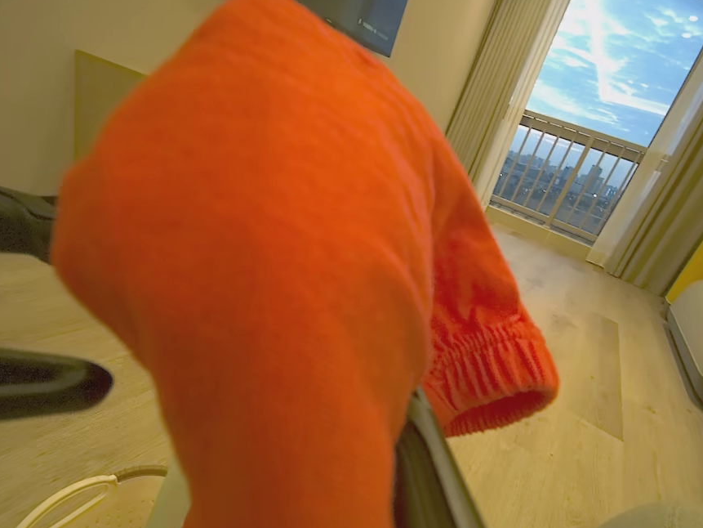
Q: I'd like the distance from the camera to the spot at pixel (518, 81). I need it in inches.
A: 133.9
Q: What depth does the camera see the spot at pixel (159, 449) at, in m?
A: 0.671
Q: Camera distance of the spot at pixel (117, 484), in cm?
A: 46.1
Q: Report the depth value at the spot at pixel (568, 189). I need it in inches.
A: 139.1
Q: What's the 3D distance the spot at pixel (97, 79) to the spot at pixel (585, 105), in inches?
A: 141.1
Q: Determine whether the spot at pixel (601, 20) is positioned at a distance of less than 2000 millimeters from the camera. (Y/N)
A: N
